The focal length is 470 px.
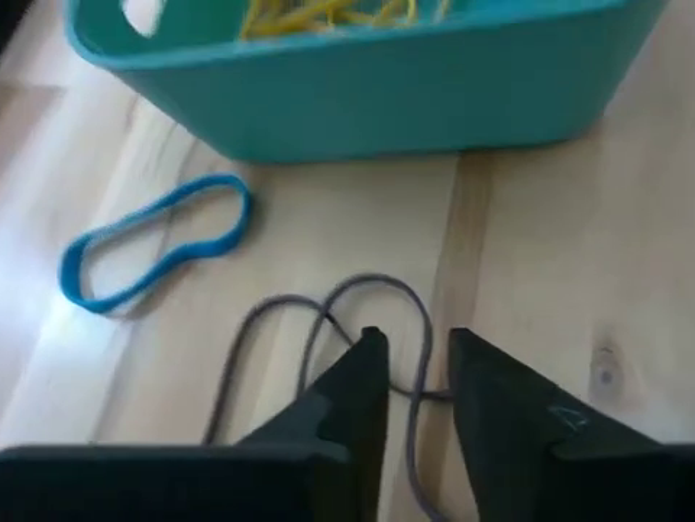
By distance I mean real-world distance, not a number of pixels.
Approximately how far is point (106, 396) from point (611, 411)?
0.480 feet

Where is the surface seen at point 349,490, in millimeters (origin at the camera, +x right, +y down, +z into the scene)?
(0, 23, 47)

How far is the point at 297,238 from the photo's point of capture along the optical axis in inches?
6.04

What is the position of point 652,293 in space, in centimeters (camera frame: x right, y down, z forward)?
(8.0, 0.9, 11.8)

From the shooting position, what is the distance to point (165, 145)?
185 millimetres

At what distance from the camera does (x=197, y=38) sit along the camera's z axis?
17.1 centimetres

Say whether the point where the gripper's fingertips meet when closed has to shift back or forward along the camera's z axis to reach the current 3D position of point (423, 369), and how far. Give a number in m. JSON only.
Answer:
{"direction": "forward", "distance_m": 0.018}

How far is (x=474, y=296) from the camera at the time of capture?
131 millimetres

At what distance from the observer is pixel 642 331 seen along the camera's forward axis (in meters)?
0.115

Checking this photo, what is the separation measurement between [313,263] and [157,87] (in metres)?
0.064

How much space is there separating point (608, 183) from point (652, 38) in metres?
0.056

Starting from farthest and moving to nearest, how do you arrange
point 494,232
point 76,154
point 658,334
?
1. point 76,154
2. point 494,232
3. point 658,334

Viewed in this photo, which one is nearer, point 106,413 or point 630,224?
point 630,224

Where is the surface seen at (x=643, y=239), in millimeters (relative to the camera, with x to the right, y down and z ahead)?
(81, -6, 123)

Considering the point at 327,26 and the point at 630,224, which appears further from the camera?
the point at 327,26

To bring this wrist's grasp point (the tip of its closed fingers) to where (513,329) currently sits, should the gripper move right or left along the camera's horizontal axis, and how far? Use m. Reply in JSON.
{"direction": "right", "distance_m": 0.028}

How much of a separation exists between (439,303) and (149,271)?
95mm

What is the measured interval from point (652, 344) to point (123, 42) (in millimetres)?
170

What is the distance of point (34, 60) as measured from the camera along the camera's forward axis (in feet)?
0.754

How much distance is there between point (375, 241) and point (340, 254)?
12mm

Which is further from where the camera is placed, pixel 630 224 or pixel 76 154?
pixel 76 154

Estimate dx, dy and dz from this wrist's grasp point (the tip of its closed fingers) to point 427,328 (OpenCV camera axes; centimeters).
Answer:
(0.6, -0.1, 2.2)

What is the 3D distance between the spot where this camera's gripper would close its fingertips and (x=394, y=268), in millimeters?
37

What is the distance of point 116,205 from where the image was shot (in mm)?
181

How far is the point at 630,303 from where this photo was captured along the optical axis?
11.8cm

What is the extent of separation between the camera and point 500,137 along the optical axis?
134 millimetres

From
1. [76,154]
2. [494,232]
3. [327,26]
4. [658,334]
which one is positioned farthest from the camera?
[76,154]
